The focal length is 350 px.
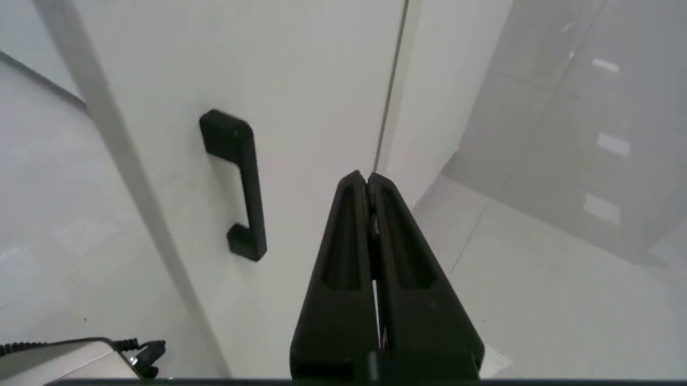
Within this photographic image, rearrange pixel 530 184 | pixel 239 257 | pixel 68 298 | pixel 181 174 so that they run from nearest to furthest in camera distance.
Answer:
pixel 181 174, pixel 239 257, pixel 68 298, pixel 530 184

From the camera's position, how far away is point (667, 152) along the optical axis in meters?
0.81

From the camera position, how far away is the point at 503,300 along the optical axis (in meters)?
0.82

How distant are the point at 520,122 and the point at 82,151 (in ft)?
4.55

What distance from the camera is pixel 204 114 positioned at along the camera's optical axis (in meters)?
0.14

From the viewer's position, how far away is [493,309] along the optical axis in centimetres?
80.3

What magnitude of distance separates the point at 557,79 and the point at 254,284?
0.92m

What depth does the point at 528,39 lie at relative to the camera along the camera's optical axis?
83.9 cm

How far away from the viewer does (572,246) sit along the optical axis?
92.7cm

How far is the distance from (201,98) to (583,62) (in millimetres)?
948

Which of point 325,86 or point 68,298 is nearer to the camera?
point 325,86

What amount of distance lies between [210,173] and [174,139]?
0.089 ft

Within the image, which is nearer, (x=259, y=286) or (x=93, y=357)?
(x=259, y=286)

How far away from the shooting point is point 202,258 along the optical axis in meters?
0.18

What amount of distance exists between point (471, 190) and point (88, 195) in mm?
1161

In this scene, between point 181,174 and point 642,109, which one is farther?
point 642,109

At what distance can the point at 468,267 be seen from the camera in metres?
0.88

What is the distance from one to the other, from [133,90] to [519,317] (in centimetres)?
87.8

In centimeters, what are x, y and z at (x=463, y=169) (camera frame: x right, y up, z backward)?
(39.5, 8.7, -115.9)

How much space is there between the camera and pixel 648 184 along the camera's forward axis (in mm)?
873

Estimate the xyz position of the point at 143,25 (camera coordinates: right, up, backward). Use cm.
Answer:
(-6.7, 5.7, -11.3)

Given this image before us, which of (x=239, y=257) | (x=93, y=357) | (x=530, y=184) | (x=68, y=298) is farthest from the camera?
(x=530, y=184)

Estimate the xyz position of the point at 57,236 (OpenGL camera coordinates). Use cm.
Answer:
(-76.4, -10.7, -90.9)
